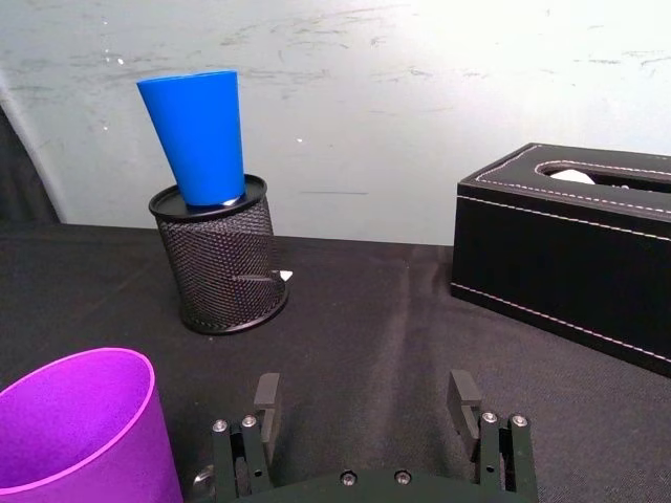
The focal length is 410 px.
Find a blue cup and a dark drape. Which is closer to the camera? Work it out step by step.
Blue cup: pixel (194, 109), depth ~ 24.6 cm
Dark drape: pixel (24, 198), depth ~ 86.0 cm
Depths: 24.6 < 86.0
Answer: blue cup
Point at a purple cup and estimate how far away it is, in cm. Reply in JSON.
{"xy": [85, 435], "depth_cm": 17.7}
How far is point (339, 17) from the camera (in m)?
0.57
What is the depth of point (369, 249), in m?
0.41
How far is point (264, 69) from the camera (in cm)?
64.4
